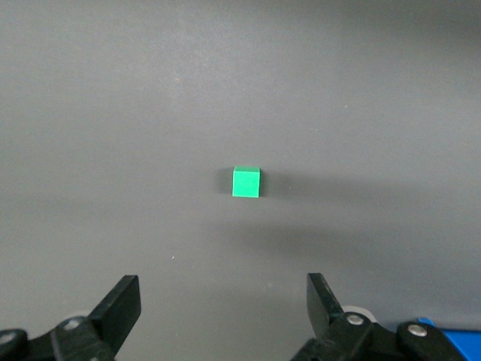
Measured along the approach axis, the fingertips are short of the green cube at (246, 180) by 233 mm.
Aligning the fingers with the green cube at (246, 180), as seen in the wrist camera, takes a vertical move of 47 mm up.
Horizontally, the green cube at (246, 180) is offset from the gripper to the right.
